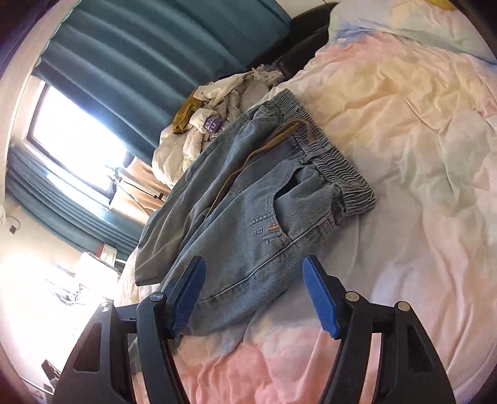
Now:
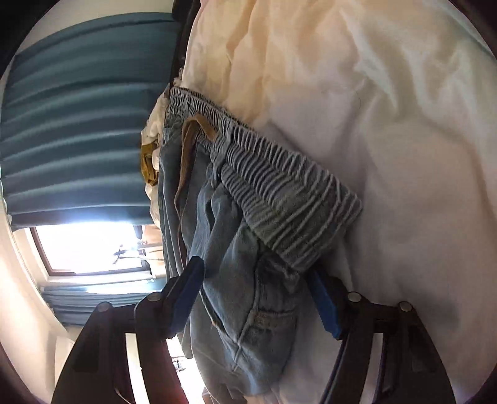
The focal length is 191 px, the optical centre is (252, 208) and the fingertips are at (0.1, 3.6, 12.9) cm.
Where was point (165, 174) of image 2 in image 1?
[250, 135]
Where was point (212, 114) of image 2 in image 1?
[315, 129]
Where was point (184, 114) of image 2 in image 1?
[286, 111]
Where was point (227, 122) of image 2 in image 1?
[328, 141]
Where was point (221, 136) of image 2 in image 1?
[318, 144]
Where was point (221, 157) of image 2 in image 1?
[317, 154]
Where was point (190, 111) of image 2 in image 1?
[296, 114]
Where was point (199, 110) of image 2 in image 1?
[307, 120]
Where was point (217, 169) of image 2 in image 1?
[311, 157]
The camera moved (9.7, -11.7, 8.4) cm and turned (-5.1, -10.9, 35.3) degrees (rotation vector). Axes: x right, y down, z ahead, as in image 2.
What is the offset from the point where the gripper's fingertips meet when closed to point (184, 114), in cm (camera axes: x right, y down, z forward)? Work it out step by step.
In image 1: (286, 111)
Lens distortion: too large to triangulate
Depth ≈ 24.3 cm
Right of the camera ≈ -10.1 cm
Down from the camera ≈ -13.9 cm
Offset = (right, down, depth) - fingertips = (-10.1, -13.9, 24.3) - (0.1, 3.6, 12.9) = (-10.2, -17.5, 11.4) cm
Between the fingers? no
